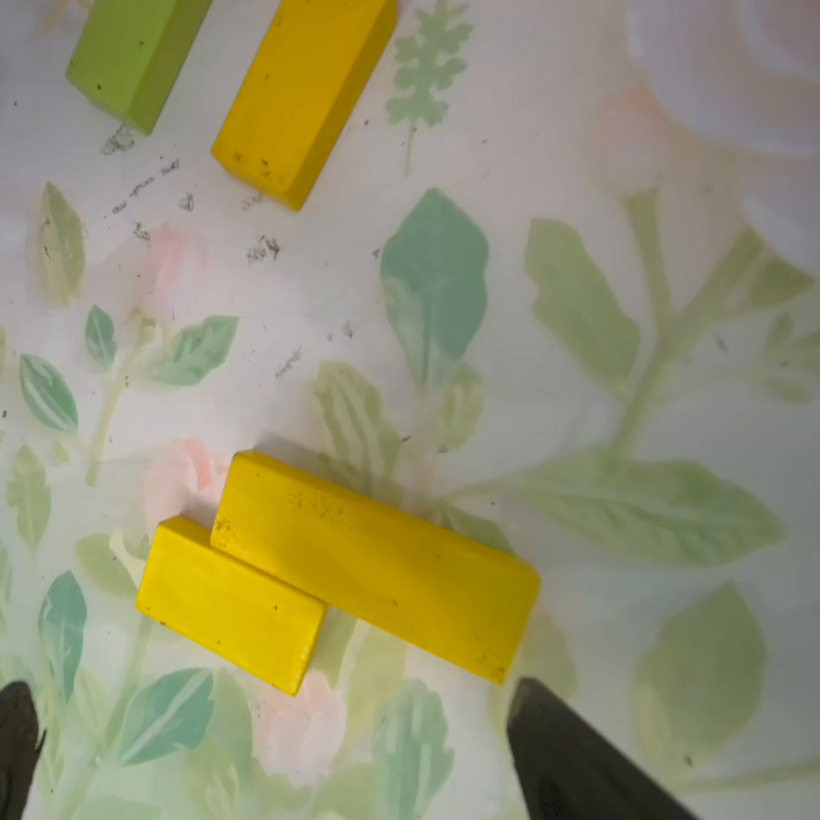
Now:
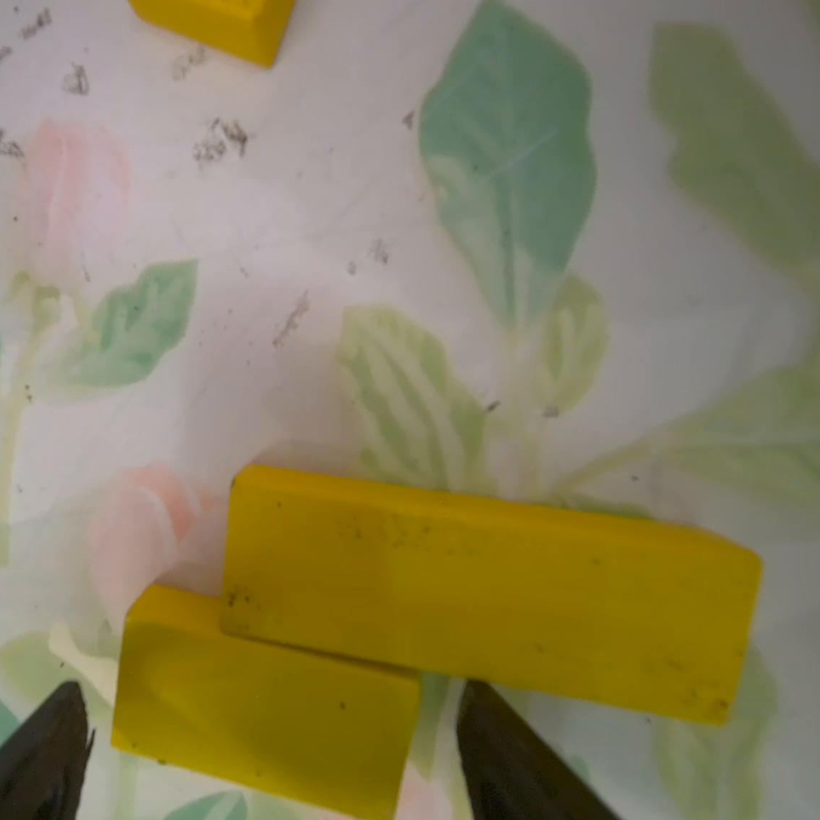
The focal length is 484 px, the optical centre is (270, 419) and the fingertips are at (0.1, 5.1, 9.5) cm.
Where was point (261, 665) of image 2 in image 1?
[230, 573]
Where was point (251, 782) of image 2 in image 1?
[214, 648]
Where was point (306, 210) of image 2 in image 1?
[307, 298]
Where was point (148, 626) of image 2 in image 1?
[169, 534]
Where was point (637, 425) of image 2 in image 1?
[497, 468]
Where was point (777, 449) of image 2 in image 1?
[590, 501]
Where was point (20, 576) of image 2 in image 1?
[100, 495]
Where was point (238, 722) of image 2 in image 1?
[211, 607]
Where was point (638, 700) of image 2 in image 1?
[450, 654]
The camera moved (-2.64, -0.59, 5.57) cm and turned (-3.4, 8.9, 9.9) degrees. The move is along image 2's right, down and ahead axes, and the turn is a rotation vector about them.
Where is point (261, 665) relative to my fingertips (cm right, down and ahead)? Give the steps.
Match in image 1: (230, 573)
Lens distortion: small
With the camera's turn undone = (230, 573) rotated by (3.4, -8.9, -9.9) degrees = (180, 556)
Shift in y = 556 - 665 = -109 px
Pixels from centre = 556 - 419 = 137 px
Depth = (focal length × move down - pixels from centre × move ahead) / shift = (484 × (-0.59) - 137 × 5.57) / (-109) = (-285.56 - 763.09) / (-109) = -1048.65 / (-109) = 9.6 cm
Right of the camera ≈ -0.2 cm
Down from the camera ≈ 4.6 cm
From the fingertips = (right, down, depth) - fingertips = (-0.2, 4.6, 9.6) - (0.1, 5.1, 9.5) = (-0.3, -0.5, 0.1) cm
Between the fingers? yes
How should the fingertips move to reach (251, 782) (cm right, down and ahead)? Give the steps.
Match in image 1: (214, 648)
Lens distortion: small
With the camera's turn undone = (214, 648) rotated by (3.4, -8.9, -9.9) degrees = (177, 631)
Shift in y = 631 - 782 = -151 px
Pixels from centre = 631 - 419 = 212 px
Depth = (focal length × move down - pixels from centre × move ahead) / shift = (484 × (-0.59) - 212 × 5.57) / (-151) = (-285.56 - 1180.84) / (-151) = -1466.4 / (-151) = 9.7 cm
Right of the camera ≈ -0.4 cm
Down from the camera ≈ 6.8 cm
From the fingertips = (right, down, depth) - fingertips = (-0.4, 6.8, 9.7) - (0.1, 5.1, 9.5) = (-0.5, 1.7, 0.2) cm
Between the fingers? maybe
